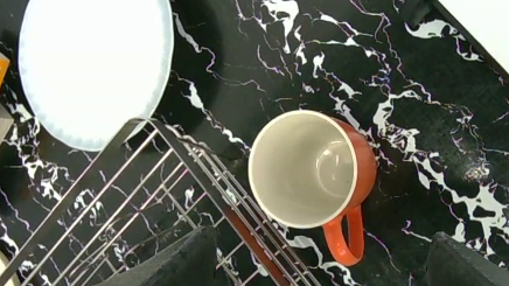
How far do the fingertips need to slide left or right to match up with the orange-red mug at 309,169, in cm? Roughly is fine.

left 1

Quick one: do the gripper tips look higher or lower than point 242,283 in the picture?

higher

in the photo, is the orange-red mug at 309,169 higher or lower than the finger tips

higher

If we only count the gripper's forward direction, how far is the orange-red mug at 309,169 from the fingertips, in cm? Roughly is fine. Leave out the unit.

19

